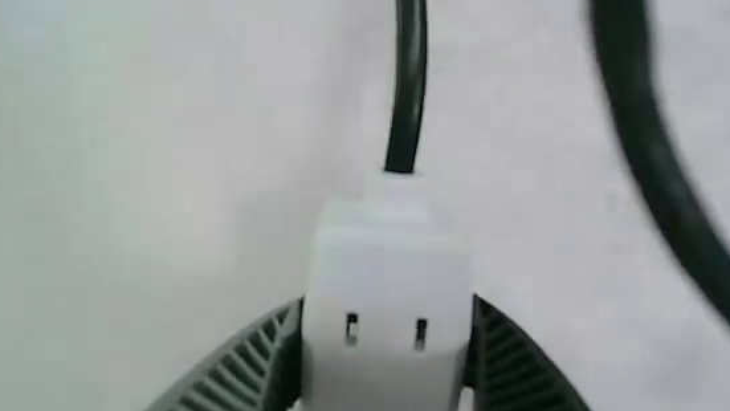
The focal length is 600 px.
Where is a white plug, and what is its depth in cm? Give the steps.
Position in the image: (353, 383)
Edge pixels: (304, 312), (470, 326)
Size in the image = sqrt((470 - 304)**2 + (326 - 312)**2) = 167 px
Physical size ~ 3.1 cm
Depth = focal length * physical size / size in the image = 600 * 3.1 / 167 = 11.1 cm
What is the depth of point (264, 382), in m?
0.101
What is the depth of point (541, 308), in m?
0.175
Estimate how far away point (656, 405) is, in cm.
18.2
